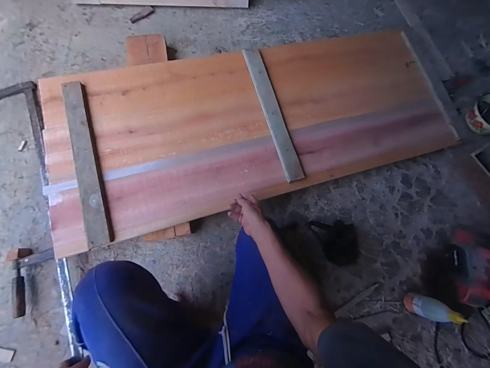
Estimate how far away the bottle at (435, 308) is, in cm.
71.9
